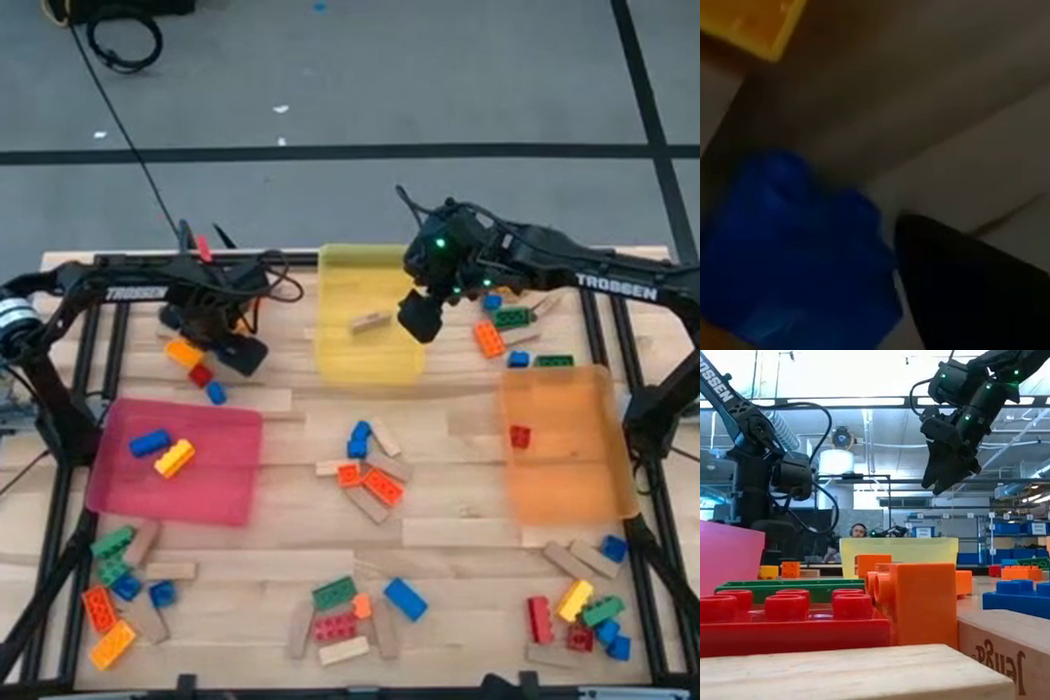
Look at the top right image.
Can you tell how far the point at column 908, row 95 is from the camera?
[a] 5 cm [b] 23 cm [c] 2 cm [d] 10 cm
[d] 10 cm
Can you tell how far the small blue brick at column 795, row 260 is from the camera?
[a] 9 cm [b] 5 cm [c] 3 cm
[a] 9 cm
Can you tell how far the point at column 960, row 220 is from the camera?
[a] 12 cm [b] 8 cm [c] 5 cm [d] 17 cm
[a] 12 cm
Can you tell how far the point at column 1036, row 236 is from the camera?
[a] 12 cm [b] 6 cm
[a] 12 cm
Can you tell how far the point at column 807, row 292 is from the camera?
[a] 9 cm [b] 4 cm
[a] 9 cm
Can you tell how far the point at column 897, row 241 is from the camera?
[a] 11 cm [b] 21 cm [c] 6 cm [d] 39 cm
[a] 11 cm
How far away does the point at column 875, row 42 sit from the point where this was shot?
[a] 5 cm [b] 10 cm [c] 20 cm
[b] 10 cm
